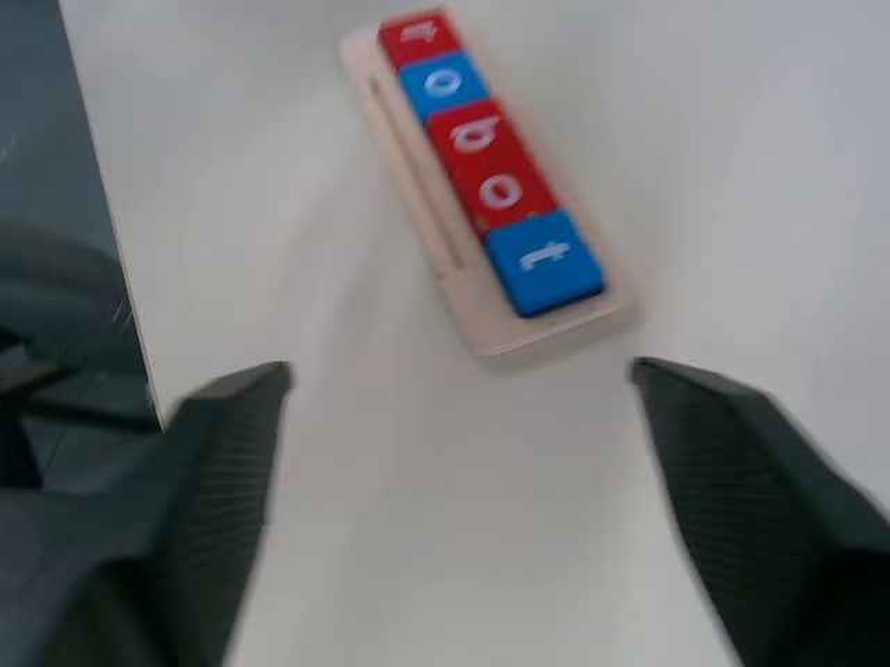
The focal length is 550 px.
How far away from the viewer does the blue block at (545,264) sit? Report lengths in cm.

18.0 cm

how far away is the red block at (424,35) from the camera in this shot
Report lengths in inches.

9.3 in

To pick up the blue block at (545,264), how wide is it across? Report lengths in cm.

3.1 cm

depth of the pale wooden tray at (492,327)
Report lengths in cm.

18.4 cm

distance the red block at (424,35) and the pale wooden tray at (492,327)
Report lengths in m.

0.140 m

